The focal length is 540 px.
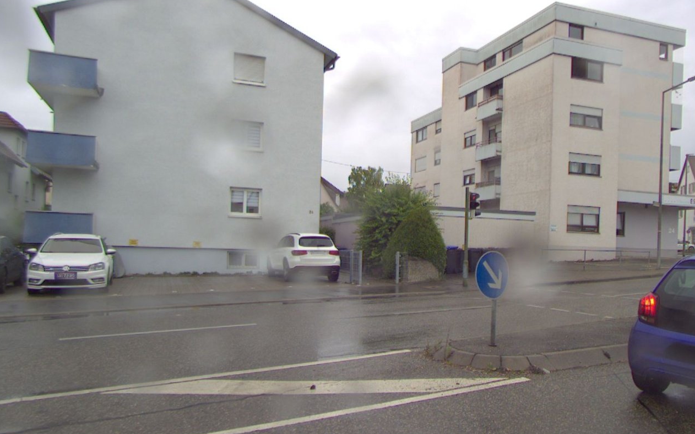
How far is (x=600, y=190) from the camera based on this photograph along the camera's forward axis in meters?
32.8

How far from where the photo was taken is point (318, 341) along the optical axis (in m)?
18.0

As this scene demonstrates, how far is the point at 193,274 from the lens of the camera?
21.5 m

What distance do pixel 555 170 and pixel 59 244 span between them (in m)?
27.0

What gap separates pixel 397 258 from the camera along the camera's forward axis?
18.5 m

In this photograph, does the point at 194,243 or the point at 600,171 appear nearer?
the point at 194,243

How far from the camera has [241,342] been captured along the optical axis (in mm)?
22028

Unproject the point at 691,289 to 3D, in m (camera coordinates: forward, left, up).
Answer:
(4.76, -3.10, -0.62)

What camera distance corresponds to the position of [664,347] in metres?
4.82

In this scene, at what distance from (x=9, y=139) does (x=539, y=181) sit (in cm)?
3586

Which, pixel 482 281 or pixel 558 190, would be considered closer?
pixel 482 281

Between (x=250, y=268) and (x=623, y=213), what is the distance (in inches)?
1027

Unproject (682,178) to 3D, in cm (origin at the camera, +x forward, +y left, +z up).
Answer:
(7539, -4730, 521)

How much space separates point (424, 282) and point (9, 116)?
3469 cm

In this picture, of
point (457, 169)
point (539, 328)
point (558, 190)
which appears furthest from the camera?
point (457, 169)

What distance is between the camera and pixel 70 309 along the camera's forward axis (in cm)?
1292

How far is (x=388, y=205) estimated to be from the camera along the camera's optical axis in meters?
20.1

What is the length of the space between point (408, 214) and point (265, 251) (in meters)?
6.62

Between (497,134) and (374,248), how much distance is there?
19615 millimetres

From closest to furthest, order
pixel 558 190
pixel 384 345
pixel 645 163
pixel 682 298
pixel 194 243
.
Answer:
1. pixel 682 298
2. pixel 384 345
3. pixel 194 243
4. pixel 558 190
5. pixel 645 163

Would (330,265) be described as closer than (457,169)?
Yes

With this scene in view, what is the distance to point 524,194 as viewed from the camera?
33.5 metres

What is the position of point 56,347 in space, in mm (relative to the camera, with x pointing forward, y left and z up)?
(12567, 6680, -2894)
